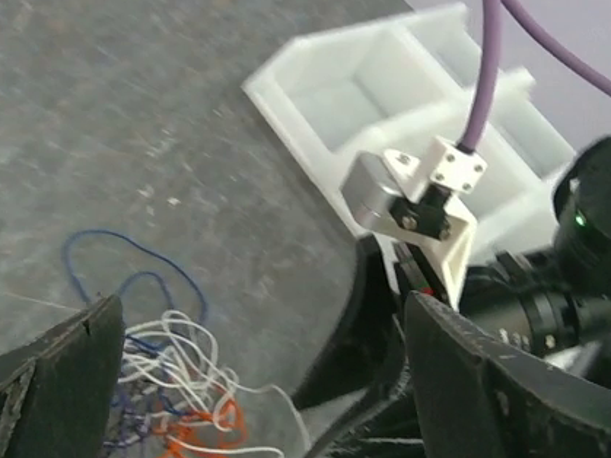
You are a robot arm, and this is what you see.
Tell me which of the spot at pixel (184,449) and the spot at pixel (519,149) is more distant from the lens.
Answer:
The spot at pixel (519,149)
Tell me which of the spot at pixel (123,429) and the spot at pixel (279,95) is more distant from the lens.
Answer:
The spot at pixel (279,95)
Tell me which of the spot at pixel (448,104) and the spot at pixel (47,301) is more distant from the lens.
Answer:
The spot at pixel (448,104)
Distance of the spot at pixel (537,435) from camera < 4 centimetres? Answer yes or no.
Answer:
No
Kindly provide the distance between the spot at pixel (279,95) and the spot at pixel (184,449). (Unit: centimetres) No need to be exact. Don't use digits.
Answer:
Thirty-two centimetres
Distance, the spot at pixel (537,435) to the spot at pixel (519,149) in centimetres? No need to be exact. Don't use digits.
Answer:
Seventy centimetres
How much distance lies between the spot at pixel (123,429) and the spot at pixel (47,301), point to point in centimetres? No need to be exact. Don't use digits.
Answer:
Ten centimetres
